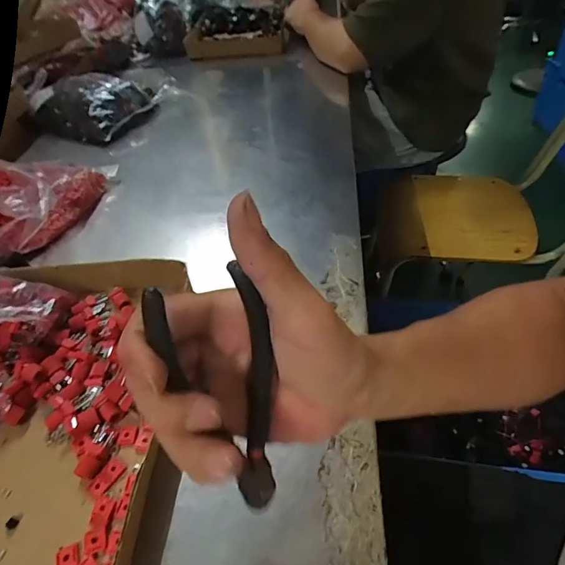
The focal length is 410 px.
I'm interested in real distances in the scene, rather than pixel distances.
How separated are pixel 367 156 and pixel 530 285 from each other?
0.854 meters

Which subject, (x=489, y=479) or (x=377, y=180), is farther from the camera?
(x=377, y=180)

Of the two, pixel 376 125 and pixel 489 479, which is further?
pixel 376 125

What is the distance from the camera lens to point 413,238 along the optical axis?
138.2 cm

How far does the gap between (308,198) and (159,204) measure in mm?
242

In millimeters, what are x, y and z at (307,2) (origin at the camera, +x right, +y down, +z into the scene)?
(54, -611, 899)

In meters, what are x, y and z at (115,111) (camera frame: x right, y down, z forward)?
(-0.278, -0.285, 0.686)

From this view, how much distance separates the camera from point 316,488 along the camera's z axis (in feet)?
0.912

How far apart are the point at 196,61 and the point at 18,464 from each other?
93.9 centimetres

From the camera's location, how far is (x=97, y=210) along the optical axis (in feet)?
1.861

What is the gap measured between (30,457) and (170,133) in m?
0.582

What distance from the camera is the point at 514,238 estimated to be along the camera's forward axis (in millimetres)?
957

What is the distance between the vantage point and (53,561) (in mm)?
255

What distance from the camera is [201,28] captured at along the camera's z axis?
1.063m

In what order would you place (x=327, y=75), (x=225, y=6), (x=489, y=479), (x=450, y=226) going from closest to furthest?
(x=489, y=479) < (x=327, y=75) < (x=450, y=226) < (x=225, y=6)

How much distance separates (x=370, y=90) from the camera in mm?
1065

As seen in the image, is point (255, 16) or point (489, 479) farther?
point (255, 16)

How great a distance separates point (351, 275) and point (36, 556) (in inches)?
12.98

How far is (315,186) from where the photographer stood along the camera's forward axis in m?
0.553

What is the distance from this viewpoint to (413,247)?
1.413 meters

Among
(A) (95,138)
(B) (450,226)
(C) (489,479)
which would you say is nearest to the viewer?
(C) (489,479)

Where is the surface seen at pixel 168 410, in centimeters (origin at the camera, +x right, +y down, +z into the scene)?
(-4.5, 5.1, 16.4)

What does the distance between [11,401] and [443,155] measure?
1163mm
